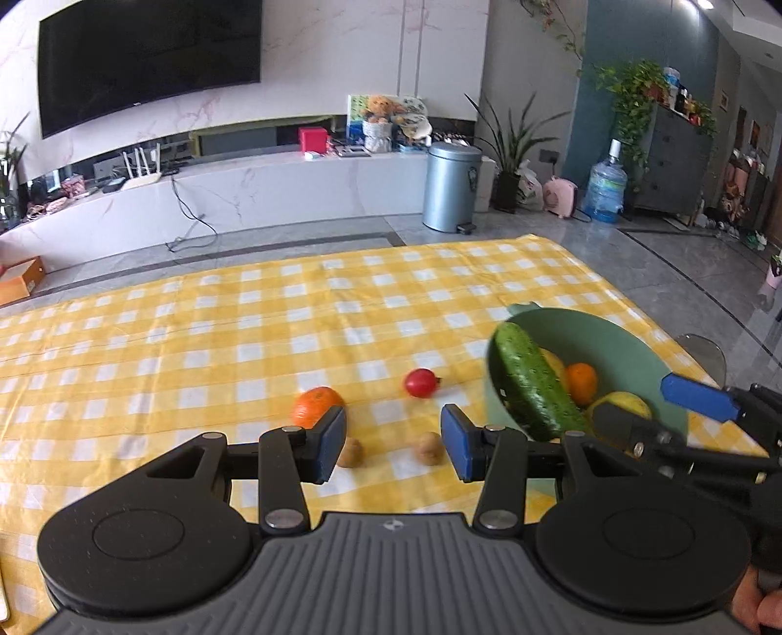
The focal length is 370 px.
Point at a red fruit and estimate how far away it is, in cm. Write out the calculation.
Pixel: (420, 383)
Edges: (409, 396), (432, 371)
Size in pixels = √((432 - 409)² + (396 - 371)²) = 34 px
Actual size ≈ 3.1 cm
Depth = focal length · actual size / size in pixels = 370 · 3.1 / 34 = 33.7 cm
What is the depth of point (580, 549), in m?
0.047
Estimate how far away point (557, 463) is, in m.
0.088
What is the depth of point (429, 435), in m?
0.287
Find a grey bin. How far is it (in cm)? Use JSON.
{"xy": [450, 185], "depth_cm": 153.9}
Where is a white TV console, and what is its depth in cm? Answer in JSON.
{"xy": [274, 191], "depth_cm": 153.1}
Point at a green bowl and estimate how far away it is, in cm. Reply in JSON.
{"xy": [630, 336], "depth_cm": 31.5}
